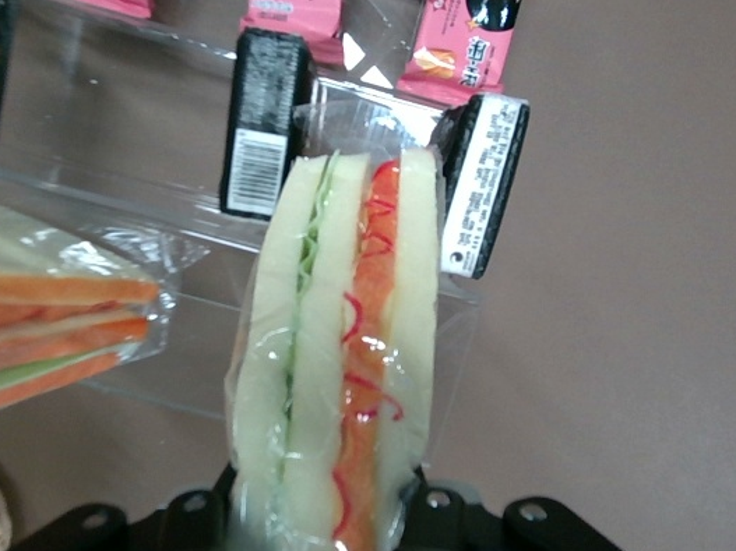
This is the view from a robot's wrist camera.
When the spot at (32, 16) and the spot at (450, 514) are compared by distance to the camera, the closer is the spot at (450, 514).
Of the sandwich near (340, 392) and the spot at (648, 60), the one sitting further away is the spot at (648, 60).
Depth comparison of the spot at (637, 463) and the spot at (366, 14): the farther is the spot at (637, 463).
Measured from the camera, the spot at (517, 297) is 14.7 in away.
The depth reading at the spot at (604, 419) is 15.4 in.
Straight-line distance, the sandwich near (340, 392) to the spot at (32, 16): 13.8 in.
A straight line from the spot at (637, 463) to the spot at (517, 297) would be 6.2 in long.
